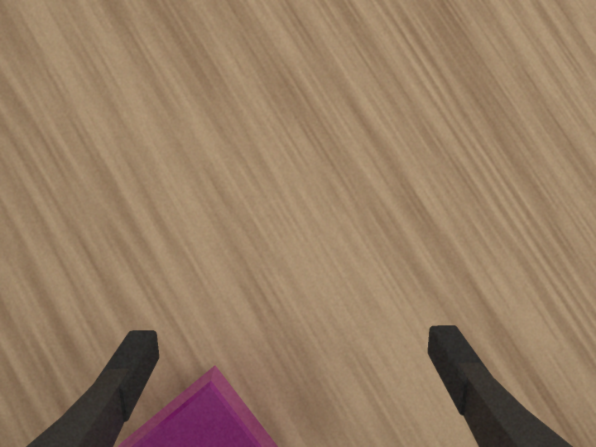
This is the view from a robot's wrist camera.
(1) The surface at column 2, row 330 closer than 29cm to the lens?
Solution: yep
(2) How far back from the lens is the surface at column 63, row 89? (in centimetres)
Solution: around 21cm
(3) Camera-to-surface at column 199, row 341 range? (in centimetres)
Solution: around 20cm
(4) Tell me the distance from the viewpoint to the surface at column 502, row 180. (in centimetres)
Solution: around 24cm
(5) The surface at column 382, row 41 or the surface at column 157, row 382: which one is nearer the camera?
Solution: the surface at column 157, row 382
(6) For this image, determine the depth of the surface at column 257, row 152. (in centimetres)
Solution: around 22cm
